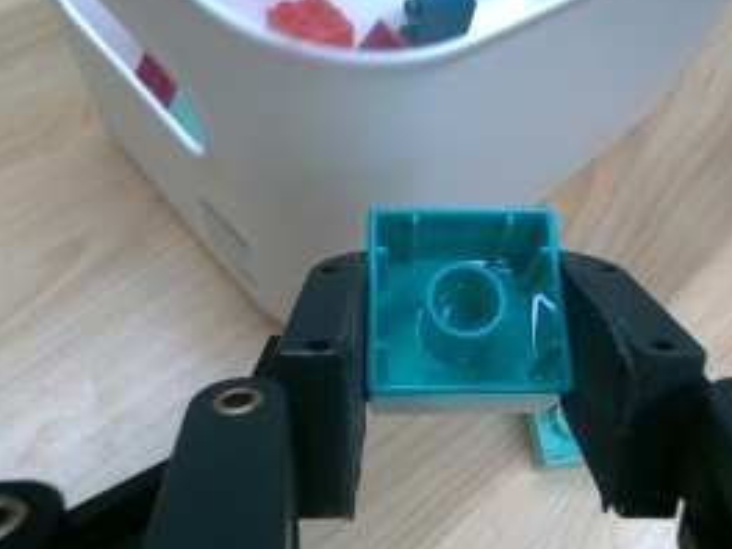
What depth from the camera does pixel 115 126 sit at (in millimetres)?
245

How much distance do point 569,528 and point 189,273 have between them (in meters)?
0.175

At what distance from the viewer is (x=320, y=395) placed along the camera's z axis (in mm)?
76

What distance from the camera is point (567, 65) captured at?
154 millimetres

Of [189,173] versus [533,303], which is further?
[189,173]

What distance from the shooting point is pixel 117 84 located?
0.632 feet

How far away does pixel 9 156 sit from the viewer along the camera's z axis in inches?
10.47

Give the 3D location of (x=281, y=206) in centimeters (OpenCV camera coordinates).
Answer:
(-2.1, -1.7, 15.4)

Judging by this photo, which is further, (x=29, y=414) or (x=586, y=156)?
(x=586, y=156)

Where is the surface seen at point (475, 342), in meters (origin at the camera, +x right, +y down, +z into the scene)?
(0.017, 0.010, 0.092)

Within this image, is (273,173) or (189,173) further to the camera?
(189,173)

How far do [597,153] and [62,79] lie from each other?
257 mm

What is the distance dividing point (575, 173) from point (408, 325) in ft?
0.747

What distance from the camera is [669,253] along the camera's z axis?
0.279 m

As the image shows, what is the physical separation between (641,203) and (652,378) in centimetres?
24.9

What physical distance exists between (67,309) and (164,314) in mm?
36

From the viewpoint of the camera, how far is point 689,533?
69mm

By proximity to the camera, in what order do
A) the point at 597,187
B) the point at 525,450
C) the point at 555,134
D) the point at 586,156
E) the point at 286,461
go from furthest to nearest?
the point at 597,187
the point at 586,156
the point at 525,450
the point at 555,134
the point at 286,461

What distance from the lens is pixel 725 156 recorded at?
0.316 m

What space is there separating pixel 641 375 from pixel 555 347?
21mm

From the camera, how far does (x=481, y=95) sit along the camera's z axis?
5.26 inches

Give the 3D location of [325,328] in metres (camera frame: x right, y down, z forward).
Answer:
(-0.005, 0.007, 0.080)

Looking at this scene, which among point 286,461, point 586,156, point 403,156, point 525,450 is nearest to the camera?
point 286,461
